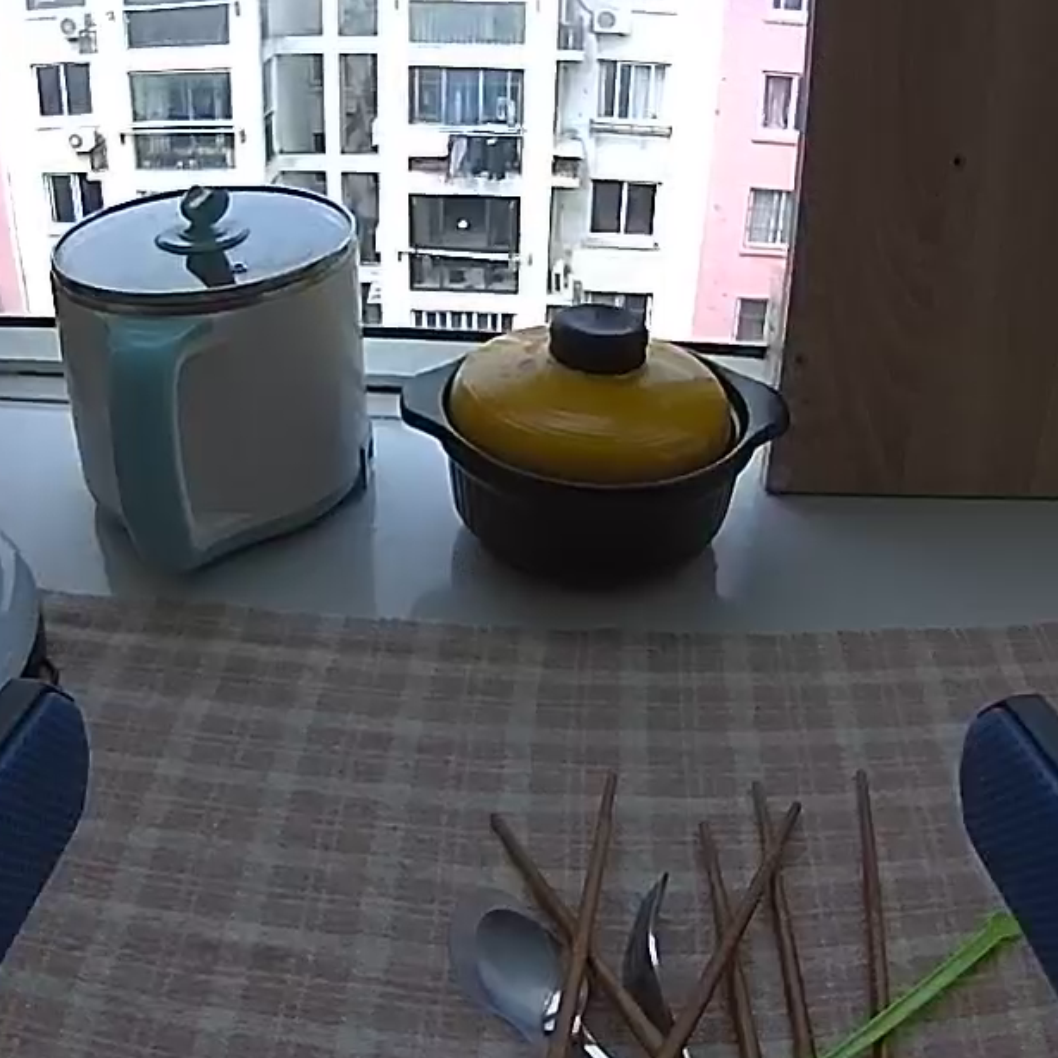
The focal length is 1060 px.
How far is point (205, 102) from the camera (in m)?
0.666
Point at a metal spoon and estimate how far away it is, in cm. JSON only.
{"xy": [519, 967], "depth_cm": 33.9}
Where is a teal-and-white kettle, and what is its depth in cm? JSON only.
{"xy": [214, 376], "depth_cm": 49.1}
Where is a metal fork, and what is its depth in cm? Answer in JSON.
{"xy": [645, 945], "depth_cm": 34.7}
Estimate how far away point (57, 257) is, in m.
0.526
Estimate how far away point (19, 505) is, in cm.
57.6
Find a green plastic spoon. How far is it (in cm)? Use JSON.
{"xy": [827, 1057], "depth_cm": 29.3}
